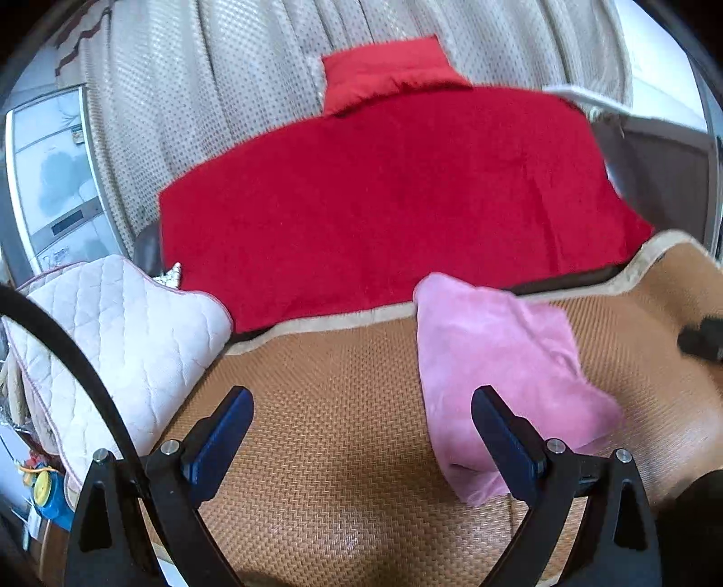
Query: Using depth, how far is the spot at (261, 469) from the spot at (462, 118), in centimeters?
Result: ~77.6cm
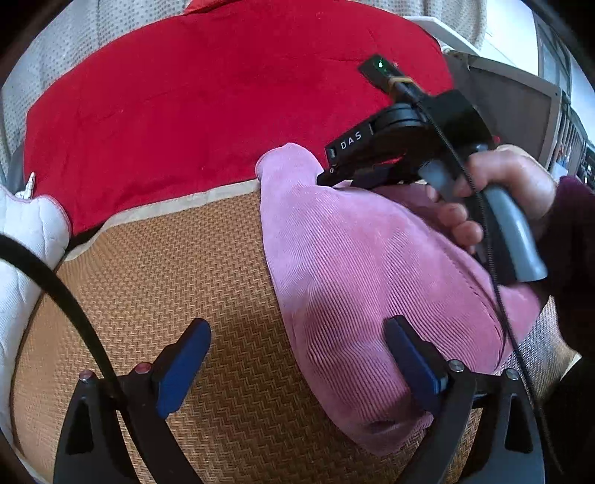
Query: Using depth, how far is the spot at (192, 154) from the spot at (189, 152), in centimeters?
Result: ~0.8cm
